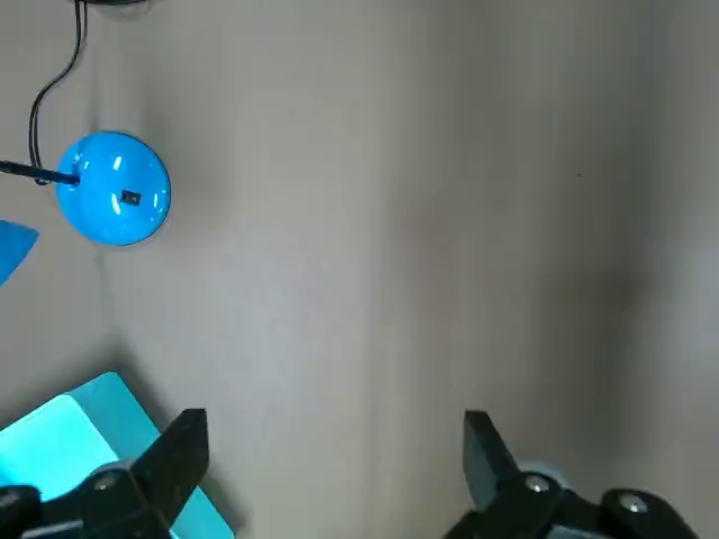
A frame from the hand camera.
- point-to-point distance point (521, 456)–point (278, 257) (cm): 44.5
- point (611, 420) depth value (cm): 61.5
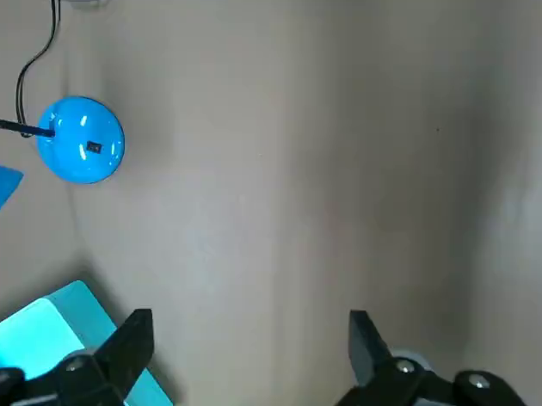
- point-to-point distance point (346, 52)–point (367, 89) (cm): 6.9
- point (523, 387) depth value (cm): 63.5
